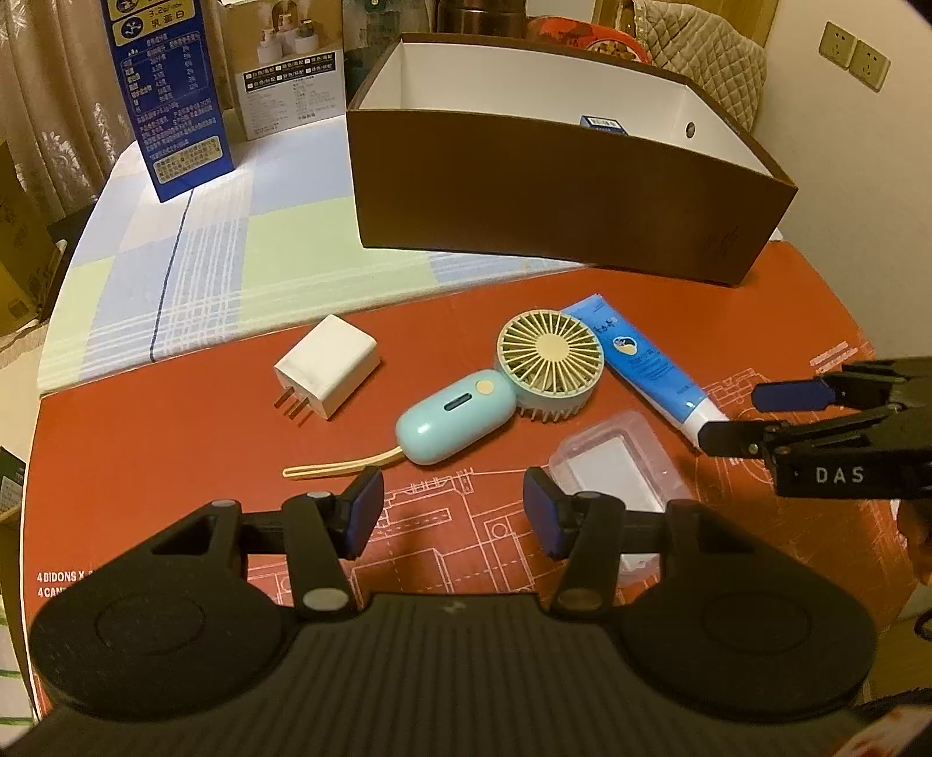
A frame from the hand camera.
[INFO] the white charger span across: 56 mm.
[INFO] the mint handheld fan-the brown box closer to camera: The mint handheld fan.
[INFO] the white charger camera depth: 240 mm.
